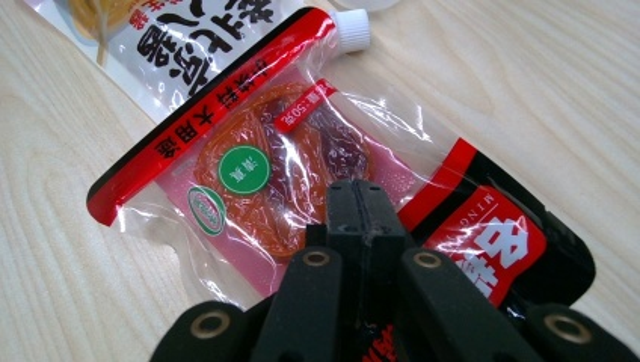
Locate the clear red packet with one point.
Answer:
[302, 168]

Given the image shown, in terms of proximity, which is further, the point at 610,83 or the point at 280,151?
the point at 610,83

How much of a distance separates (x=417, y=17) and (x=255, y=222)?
0.133 m

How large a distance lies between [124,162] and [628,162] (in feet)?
0.668

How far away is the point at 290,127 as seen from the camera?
0.114 metres

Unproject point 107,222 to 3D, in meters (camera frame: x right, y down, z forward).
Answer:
(-0.083, 0.016, 0.128)

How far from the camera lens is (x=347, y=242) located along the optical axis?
0.074 metres

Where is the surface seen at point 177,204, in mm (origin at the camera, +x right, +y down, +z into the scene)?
(-55, 9, 127)

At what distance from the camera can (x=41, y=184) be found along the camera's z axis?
5.34 inches

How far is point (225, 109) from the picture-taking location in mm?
131

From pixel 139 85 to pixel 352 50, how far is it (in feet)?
0.327

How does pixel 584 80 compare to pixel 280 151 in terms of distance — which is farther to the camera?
pixel 584 80

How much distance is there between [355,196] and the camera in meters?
0.091

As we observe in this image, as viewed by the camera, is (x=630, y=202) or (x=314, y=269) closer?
(x=314, y=269)

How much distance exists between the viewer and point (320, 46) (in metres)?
0.139

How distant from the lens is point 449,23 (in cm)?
16.2

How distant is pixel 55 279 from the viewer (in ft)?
0.400

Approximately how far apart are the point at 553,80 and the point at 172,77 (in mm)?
170
